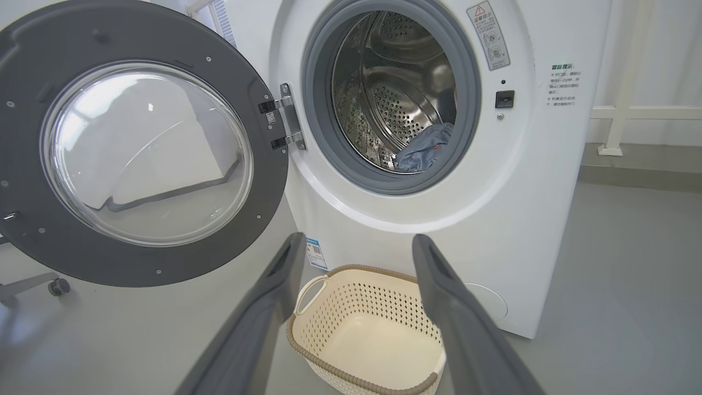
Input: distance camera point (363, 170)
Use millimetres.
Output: Approx. 562 mm.
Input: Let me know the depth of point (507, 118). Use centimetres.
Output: Approx. 35.1 cm.
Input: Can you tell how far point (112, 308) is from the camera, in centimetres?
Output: Approx. 82.9 cm.
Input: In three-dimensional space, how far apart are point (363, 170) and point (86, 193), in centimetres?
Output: Approx. 44.8 cm.
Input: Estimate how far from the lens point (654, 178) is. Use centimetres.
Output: Approx. 84.0 cm.
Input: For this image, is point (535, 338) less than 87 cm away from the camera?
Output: Yes.
